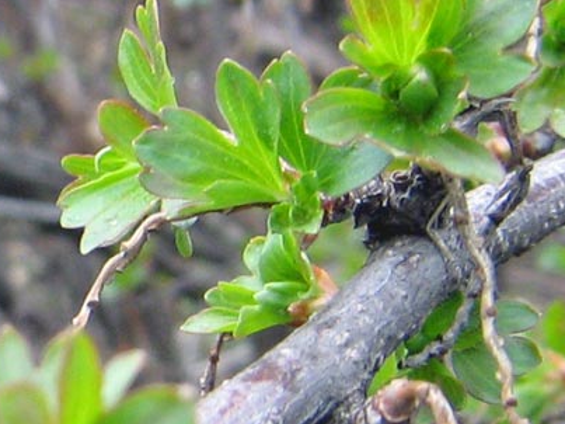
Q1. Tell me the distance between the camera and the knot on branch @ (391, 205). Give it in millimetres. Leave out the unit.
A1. 212

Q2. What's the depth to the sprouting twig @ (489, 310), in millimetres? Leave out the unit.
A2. 203

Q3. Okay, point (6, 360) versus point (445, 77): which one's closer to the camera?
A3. point (6, 360)

